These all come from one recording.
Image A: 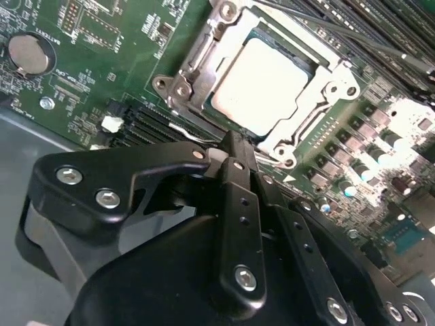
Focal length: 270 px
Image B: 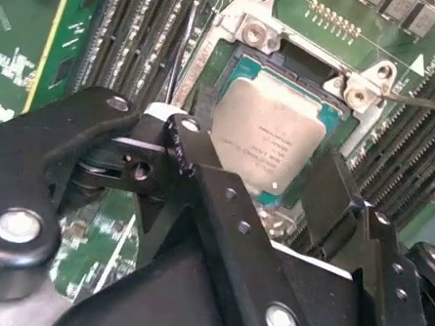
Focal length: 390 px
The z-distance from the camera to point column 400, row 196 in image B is 17.2 cm.
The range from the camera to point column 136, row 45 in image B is 15.0 cm.
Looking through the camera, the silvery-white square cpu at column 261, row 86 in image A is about 14.8 cm away.
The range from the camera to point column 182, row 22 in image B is 14.5 cm.
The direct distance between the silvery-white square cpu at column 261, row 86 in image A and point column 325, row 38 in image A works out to 4.2 cm.
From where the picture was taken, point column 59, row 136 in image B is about 8.2 cm away.
